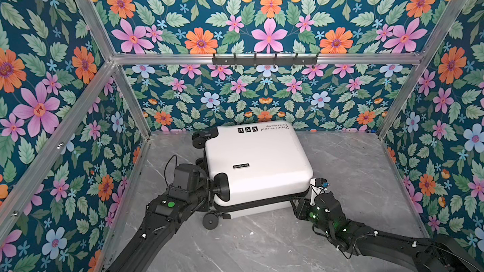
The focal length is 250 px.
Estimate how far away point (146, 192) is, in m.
1.019
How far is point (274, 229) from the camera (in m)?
0.914
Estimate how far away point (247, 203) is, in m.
0.830
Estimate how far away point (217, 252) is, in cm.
86.8
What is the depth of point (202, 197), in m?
0.688
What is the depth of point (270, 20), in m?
0.851
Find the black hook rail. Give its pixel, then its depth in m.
(234, 60), 0.933 m
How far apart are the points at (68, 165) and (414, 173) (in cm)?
127.9
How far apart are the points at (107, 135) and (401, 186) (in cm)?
124.1
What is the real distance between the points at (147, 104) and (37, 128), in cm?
51.3
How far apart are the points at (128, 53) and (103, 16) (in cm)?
13.2
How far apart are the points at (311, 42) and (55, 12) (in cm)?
80.8
